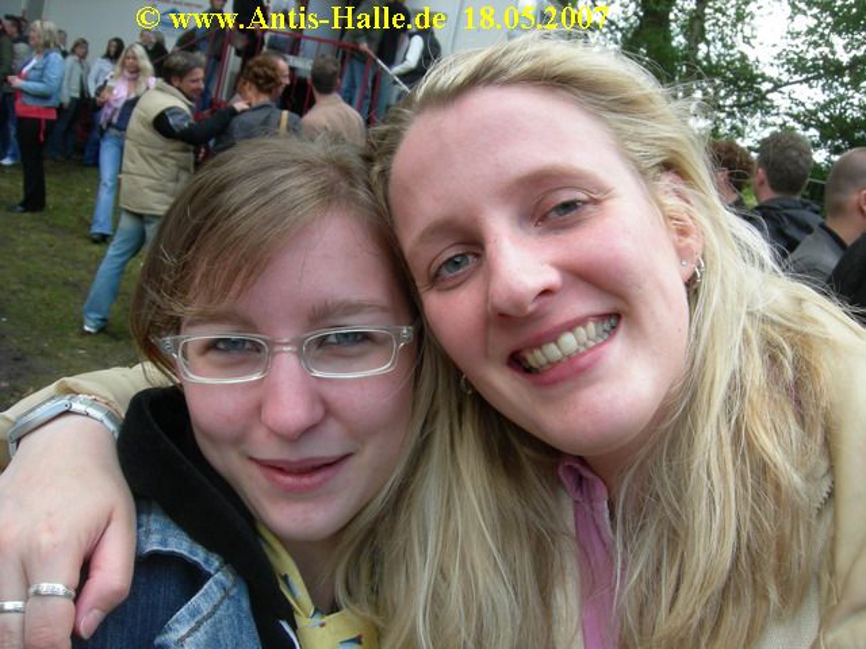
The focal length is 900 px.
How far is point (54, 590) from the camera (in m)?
0.393
